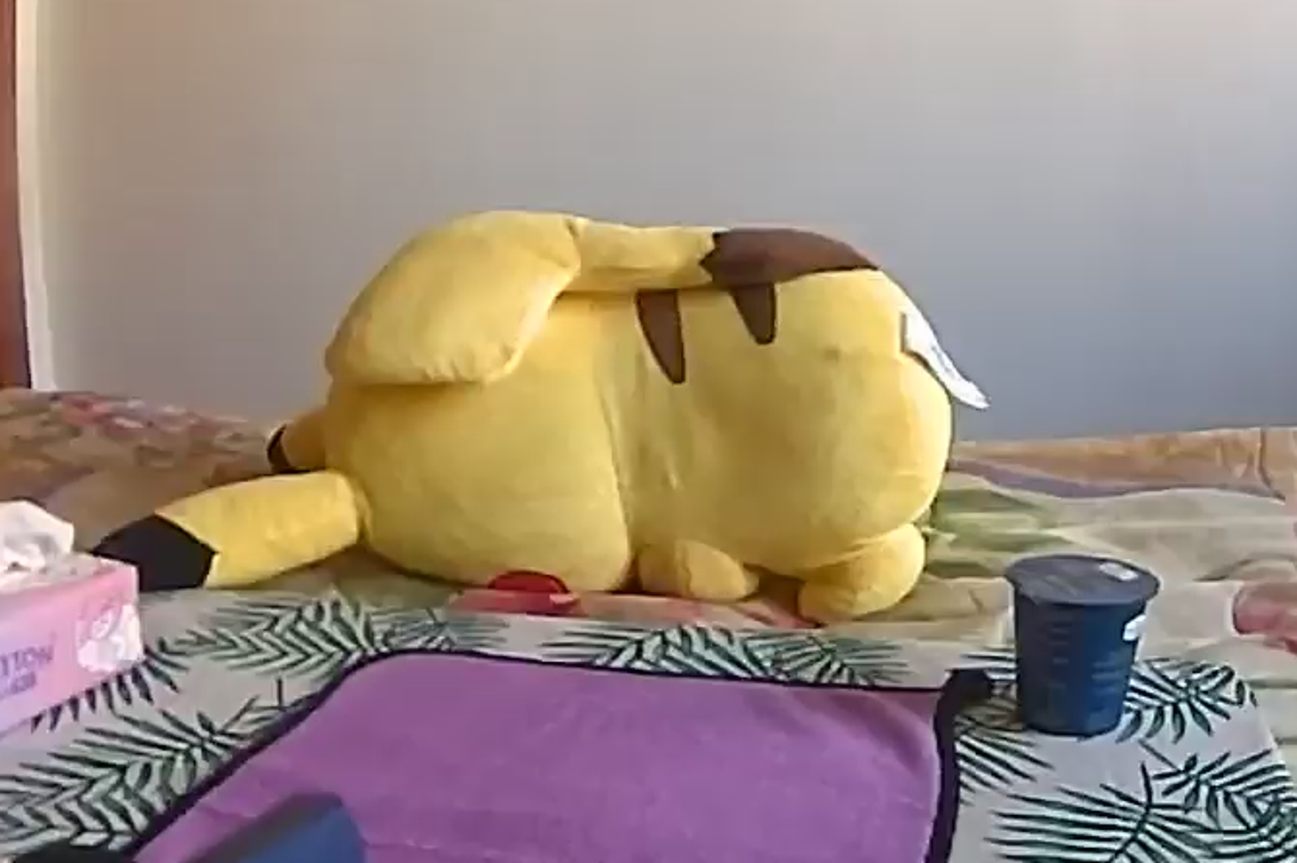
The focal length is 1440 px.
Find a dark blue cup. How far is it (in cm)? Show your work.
Position in the image: (1079, 606)
Opposite edges: (1083, 554), (1083, 734)
Size in pixels = 734 - 554 = 180 px
True size: about 8.0 cm
Depth = focal length * true size / size in pixels = 1440 * 8.0 / 180 = 64.0 cm
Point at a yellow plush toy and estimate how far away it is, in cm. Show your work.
Position in the image: (595, 407)
Opposite edges: (537, 571), (554, 217)
Size in pixels = sqrt((554 - 537)^2 + (571 - 217)^2) = 354 px
True size: about 21.3 cm
Depth = focal length * true size / size in pixels = 1440 * 21.3 / 354 = 86.6 cm
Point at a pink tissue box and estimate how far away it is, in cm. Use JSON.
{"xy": [24, 651], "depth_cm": 56.1}
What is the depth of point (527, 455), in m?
0.81
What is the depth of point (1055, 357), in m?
1.84
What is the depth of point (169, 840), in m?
0.47
